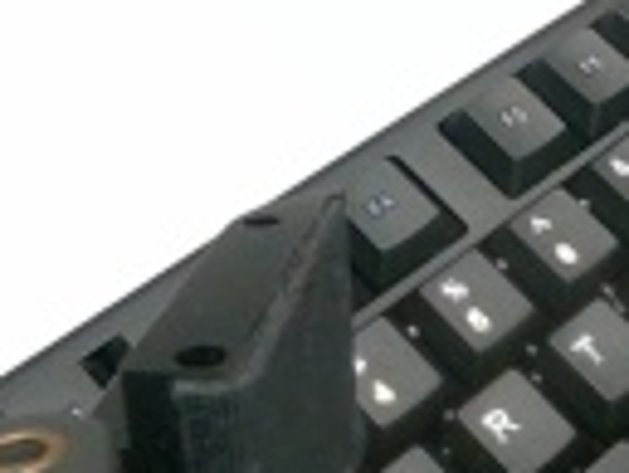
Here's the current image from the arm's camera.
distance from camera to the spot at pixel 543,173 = 17.8 cm
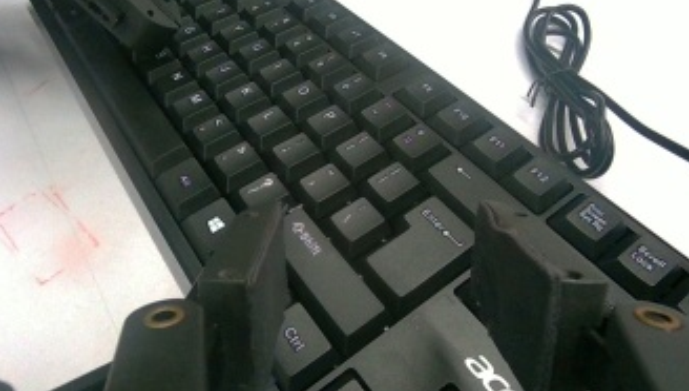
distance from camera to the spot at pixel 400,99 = 18.8 cm
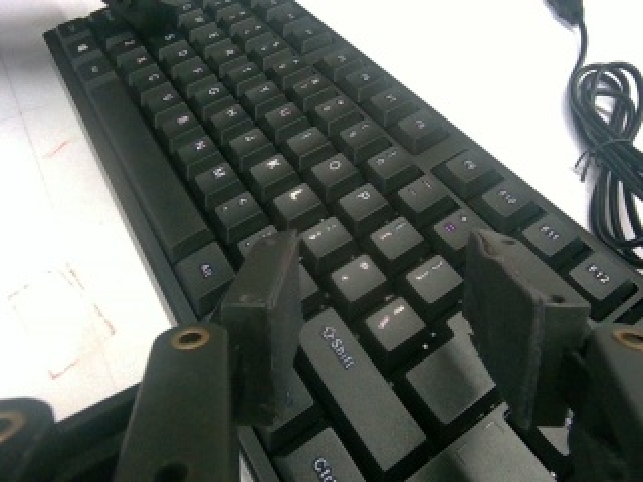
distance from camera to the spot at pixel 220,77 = 21.1 cm
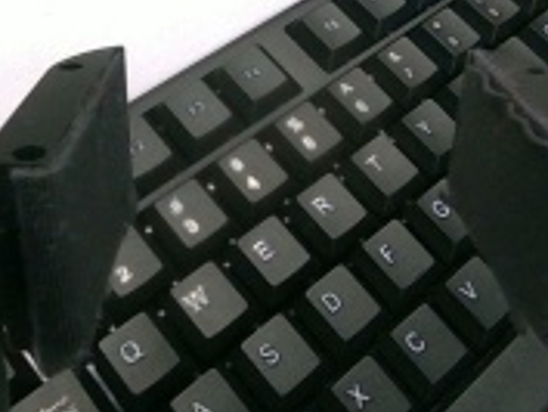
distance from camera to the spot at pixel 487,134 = 10.4 cm
